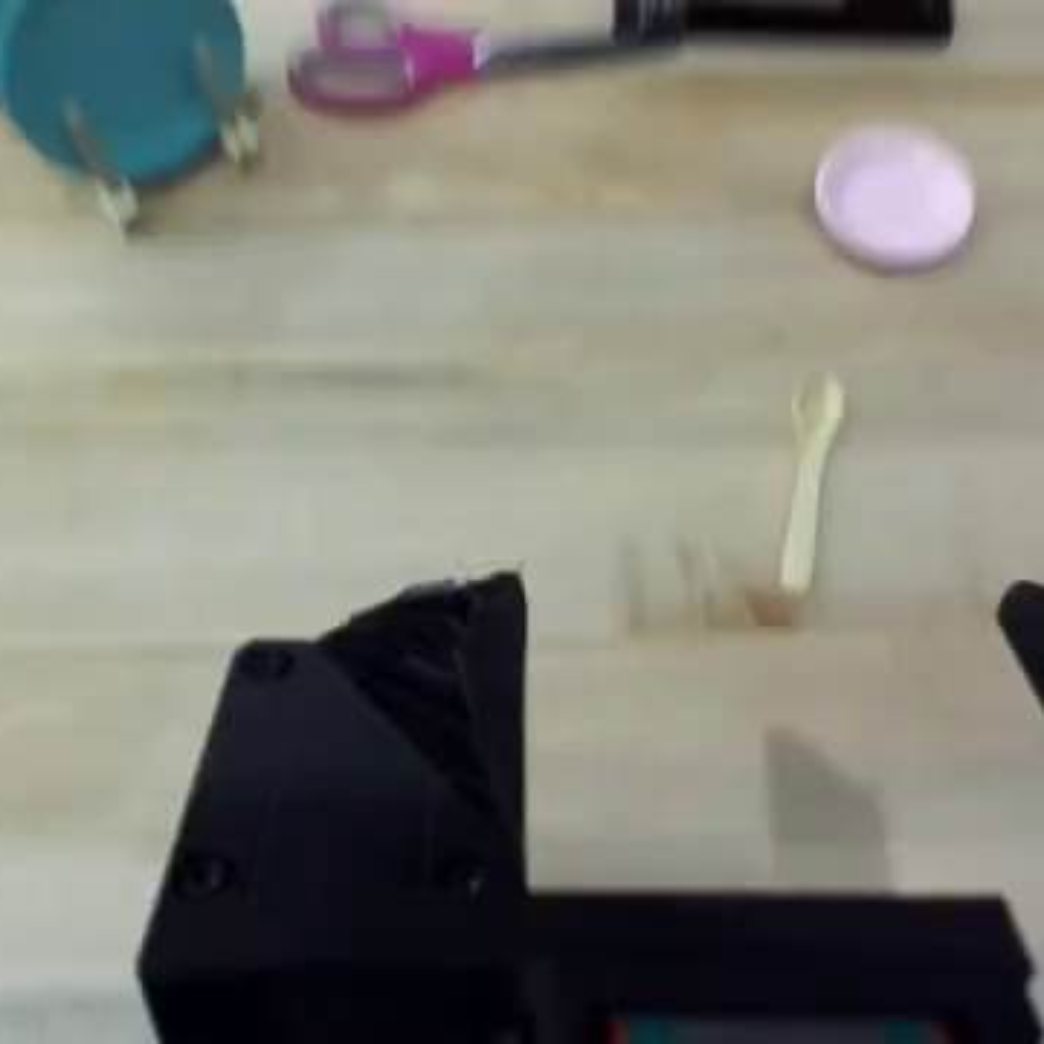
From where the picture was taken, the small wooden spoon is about 48 centimeters away.
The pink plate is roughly 8 centimeters across.
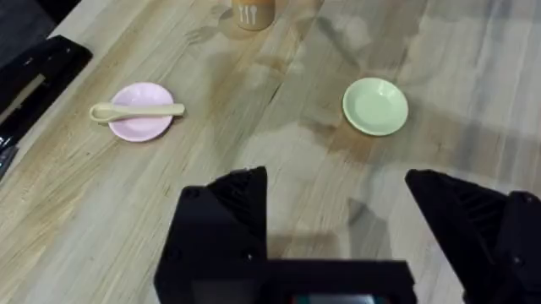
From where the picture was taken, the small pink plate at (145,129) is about 37 centimeters away.
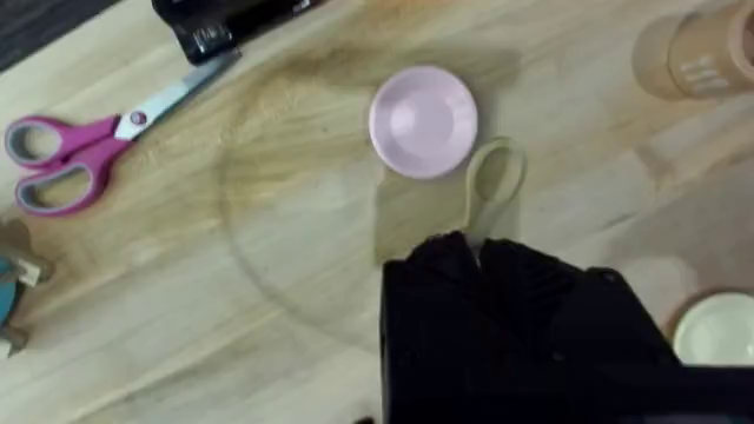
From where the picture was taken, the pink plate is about 32 centimeters away.
